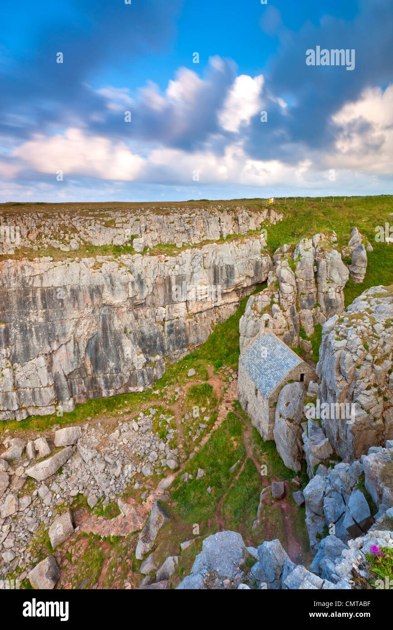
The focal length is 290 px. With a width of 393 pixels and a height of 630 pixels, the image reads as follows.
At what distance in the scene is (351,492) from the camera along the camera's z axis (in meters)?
15.0

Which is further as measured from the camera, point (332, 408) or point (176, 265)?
point (176, 265)

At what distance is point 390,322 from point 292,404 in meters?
9.46

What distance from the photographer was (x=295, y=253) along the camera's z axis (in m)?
38.2

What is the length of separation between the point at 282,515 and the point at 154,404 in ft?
60.5

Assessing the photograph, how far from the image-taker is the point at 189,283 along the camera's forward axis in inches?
1500

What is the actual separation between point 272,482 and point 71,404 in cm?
2375

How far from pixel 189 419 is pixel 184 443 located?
284 cm

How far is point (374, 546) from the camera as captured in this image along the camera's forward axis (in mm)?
10172

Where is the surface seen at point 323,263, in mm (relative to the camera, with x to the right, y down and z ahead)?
(15767, -6403, 35750)

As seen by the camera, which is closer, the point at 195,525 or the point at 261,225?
the point at 195,525

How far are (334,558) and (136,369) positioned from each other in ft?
89.1

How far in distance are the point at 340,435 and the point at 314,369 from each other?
25.0ft

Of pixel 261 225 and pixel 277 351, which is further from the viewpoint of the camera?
pixel 261 225

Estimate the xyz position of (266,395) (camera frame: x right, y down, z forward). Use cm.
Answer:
(625, 723, 2566)

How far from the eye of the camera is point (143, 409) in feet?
112

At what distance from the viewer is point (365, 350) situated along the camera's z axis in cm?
1897

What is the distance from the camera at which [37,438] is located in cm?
3112

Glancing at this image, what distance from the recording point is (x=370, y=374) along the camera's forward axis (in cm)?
1838

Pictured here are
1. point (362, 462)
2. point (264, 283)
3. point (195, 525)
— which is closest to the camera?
point (362, 462)

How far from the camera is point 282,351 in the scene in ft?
89.9

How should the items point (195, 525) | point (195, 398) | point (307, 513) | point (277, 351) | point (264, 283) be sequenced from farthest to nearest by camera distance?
1. point (264, 283)
2. point (195, 398)
3. point (277, 351)
4. point (195, 525)
5. point (307, 513)

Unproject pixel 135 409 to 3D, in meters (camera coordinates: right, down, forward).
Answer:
(-7.18, 11.26, 34.06)
